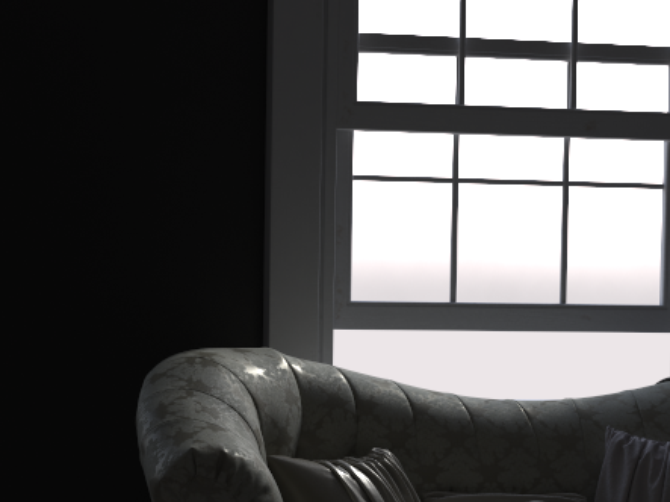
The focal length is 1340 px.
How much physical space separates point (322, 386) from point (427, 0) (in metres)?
1.57

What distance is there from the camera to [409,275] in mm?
4969

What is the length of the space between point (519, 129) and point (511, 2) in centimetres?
47

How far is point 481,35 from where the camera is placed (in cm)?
499

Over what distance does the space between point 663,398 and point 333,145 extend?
56.6 inches

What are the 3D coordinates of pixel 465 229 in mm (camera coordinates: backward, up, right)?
(-5016, 78, 479)

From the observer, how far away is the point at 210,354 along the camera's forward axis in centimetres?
392

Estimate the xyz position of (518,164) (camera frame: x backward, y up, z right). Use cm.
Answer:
(-507, 32, 68)

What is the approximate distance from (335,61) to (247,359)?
1.32 meters

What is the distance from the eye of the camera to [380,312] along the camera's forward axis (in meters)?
4.91

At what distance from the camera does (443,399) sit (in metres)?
4.42

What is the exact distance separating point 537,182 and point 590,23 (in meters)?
0.61

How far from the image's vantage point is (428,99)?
16.2 ft

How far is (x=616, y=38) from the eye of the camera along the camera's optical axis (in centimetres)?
511

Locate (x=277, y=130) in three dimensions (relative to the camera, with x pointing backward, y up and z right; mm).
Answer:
(-4766, 421, -204)

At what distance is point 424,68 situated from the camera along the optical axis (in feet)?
16.2

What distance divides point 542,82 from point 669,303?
0.97 metres

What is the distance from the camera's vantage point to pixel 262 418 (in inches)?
152
